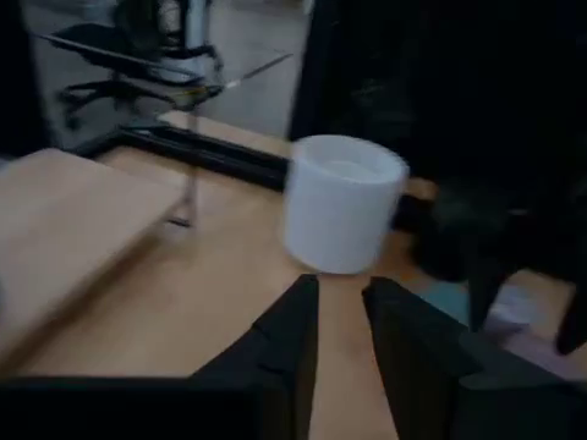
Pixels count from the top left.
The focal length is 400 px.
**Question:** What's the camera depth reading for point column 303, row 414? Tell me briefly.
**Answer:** 6.8 centimetres from the camera.

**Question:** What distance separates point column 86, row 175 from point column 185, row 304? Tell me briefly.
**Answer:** I'd say 20.6 centimetres.

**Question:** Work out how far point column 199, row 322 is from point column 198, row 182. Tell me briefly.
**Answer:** They're about 26.2 centimetres apart.

